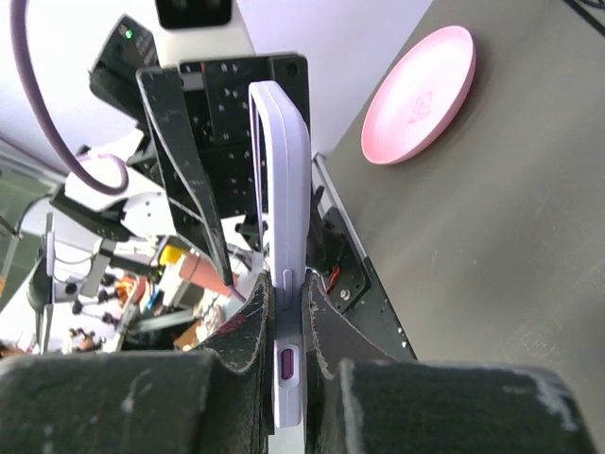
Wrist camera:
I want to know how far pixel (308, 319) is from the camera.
about 10 cm
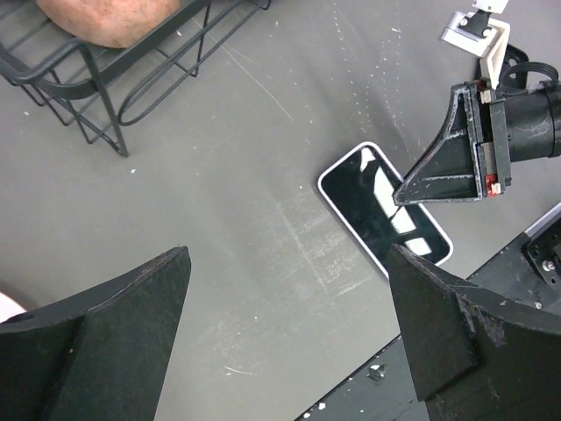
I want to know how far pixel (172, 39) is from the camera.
about 36 cm
